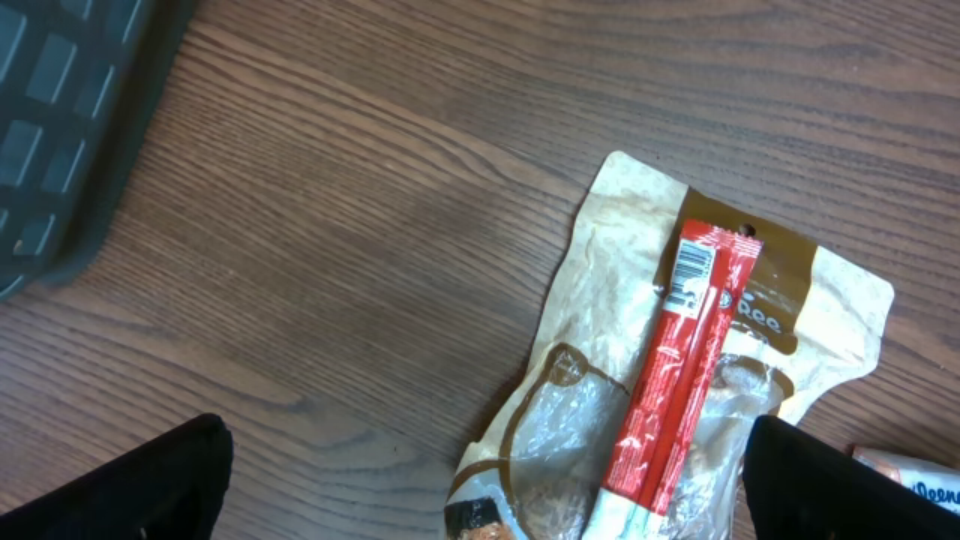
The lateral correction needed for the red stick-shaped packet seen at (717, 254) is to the right.
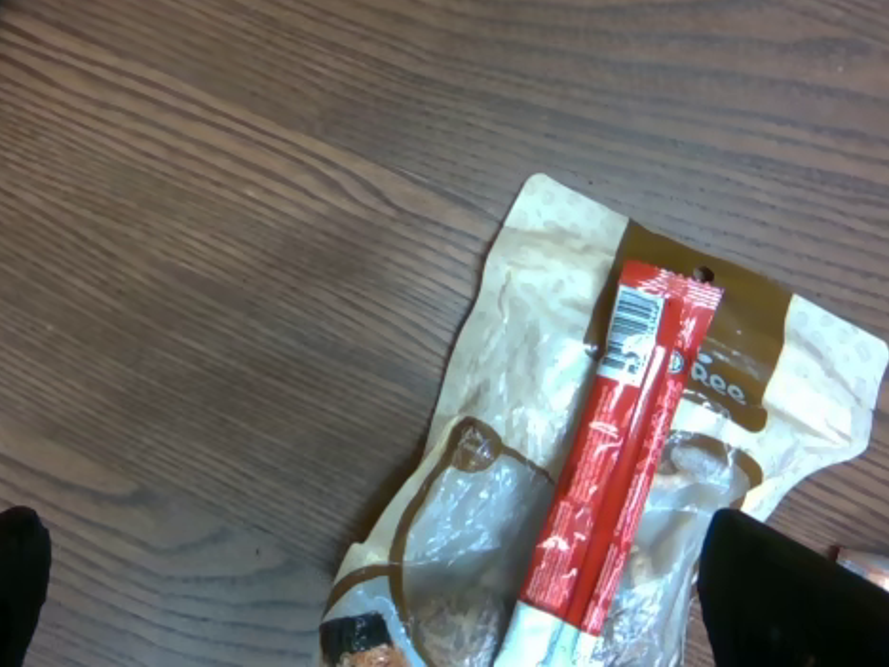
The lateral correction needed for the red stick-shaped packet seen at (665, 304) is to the right.
